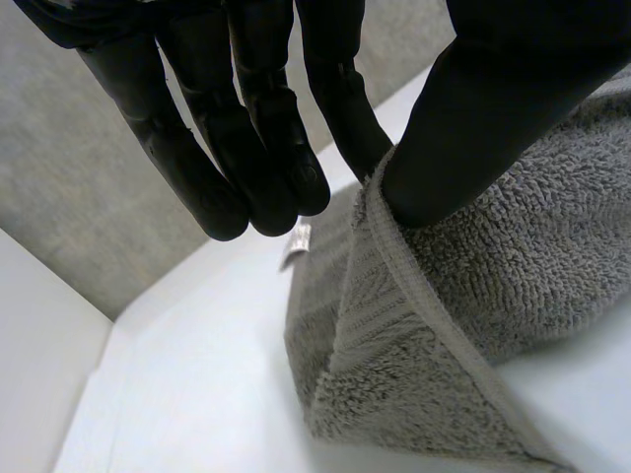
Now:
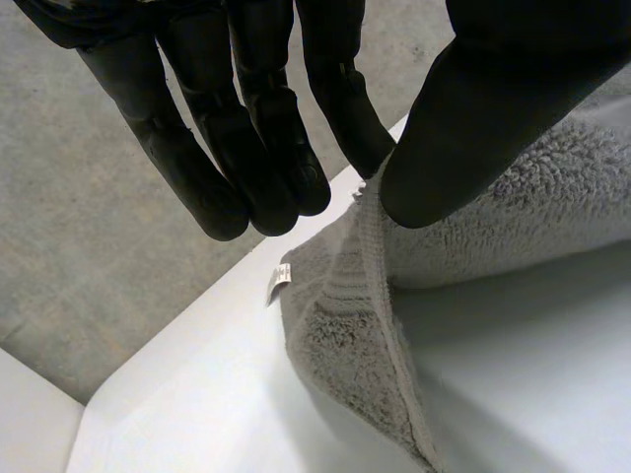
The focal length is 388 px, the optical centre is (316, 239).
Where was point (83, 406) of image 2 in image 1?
[112, 322]
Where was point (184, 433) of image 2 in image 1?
[199, 333]
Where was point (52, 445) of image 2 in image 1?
[88, 347]
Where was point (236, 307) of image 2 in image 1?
[250, 239]
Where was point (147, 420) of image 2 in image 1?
[168, 327]
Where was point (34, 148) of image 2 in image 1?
[71, 82]
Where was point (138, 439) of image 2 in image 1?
[160, 341]
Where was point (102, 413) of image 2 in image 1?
[129, 325]
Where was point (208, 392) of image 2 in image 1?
[221, 303]
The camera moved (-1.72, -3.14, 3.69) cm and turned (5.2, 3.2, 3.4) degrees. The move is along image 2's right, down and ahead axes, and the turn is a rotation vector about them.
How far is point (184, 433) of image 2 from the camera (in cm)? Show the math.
Same point in image 1: (199, 333)
Lens distortion: small
Corrected for the turn = (199, 333) rotated by (-5.2, -3.2, -3.4) degrees = (178, 381)
Parallax in y = 381 - 433 = -52 px
Pixels from centre = 381 - 239 = 142 px
Depth = (focal length · move down - pixels from centre · move ahead) / parallax = (388 · (-3.14) - 142 · 3.69) / (-52) = (-1218.32 - 523.98) / (-52) = -1742.3 / (-52) = 33.5 cm
